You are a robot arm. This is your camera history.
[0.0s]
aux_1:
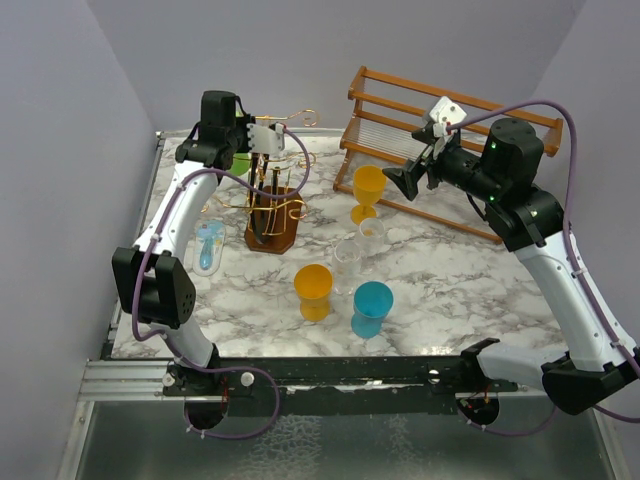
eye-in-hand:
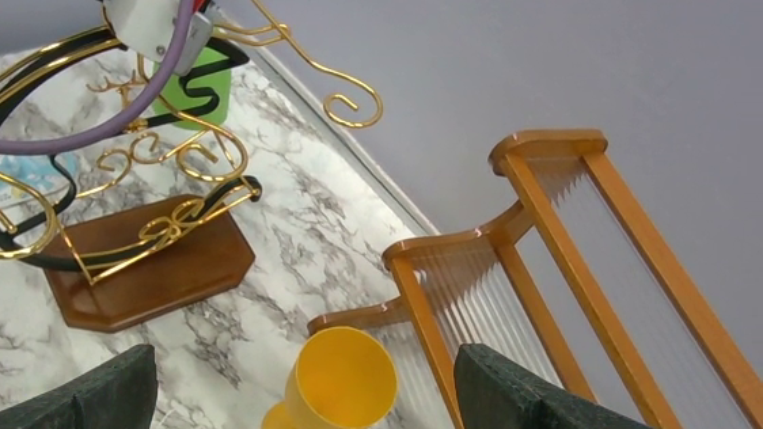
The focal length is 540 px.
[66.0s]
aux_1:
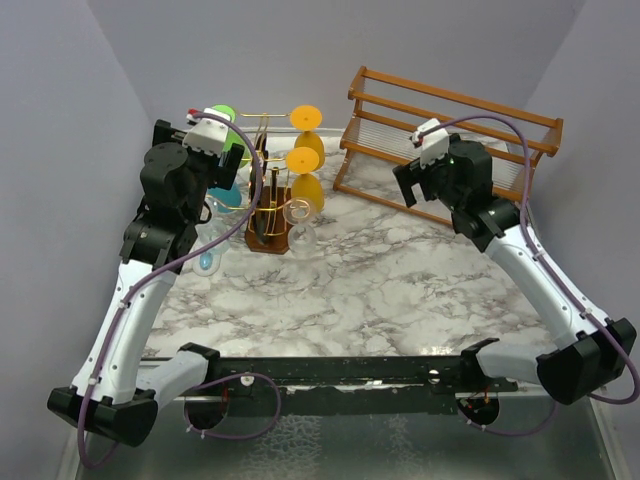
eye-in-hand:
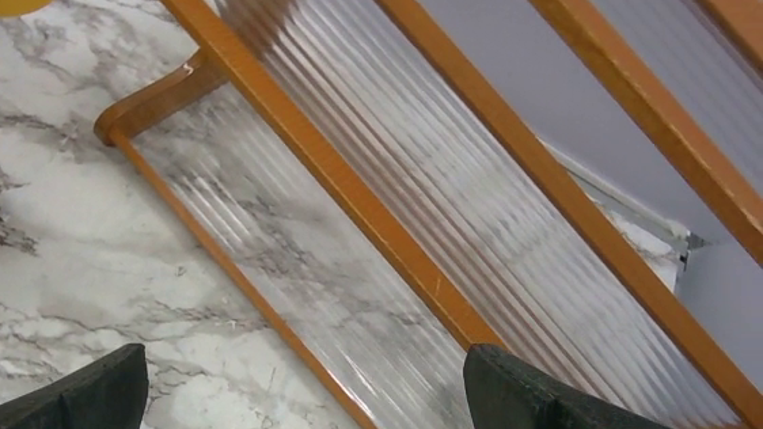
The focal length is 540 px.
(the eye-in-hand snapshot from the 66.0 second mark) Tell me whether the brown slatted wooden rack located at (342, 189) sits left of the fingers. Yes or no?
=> No.
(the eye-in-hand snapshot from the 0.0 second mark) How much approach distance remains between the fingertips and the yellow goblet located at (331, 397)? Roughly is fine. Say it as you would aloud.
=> One hundred forty-five millimetres.
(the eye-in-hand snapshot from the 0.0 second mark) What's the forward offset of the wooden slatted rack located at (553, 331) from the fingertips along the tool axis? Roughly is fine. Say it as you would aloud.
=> Two hundred three millimetres.
